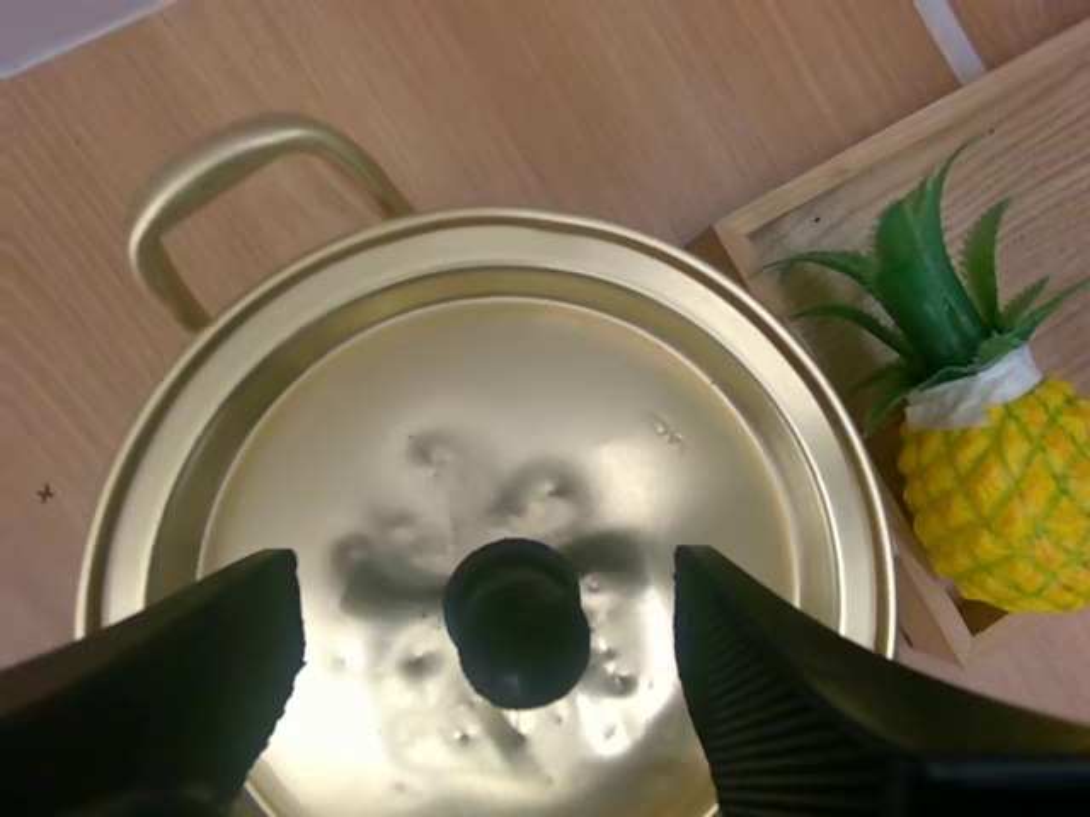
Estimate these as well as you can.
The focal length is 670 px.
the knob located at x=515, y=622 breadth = 24 mm
